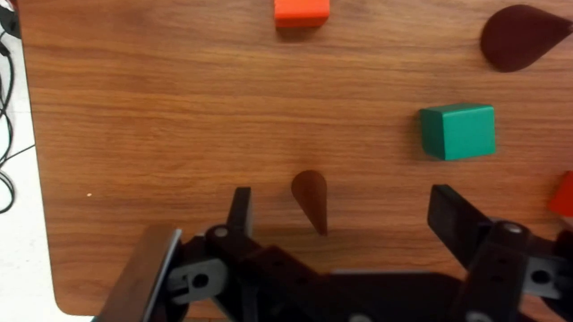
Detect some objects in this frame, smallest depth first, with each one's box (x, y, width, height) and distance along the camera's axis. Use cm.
- brown cone: [480, 5, 93, 67]; 18.8 cm
- green cube: [420, 103, 76, 57]; 18.9 cm
- brown cone: [291, 170, 37, 65]; 20.6 cm

